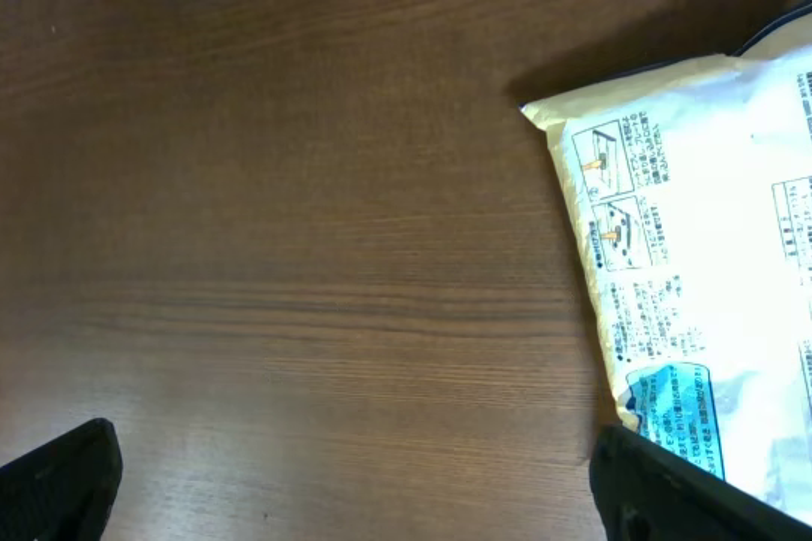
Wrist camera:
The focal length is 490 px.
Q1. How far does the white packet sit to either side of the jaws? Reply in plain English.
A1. 14.0 cm right.

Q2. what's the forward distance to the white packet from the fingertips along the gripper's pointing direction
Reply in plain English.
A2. 13.3 cm.

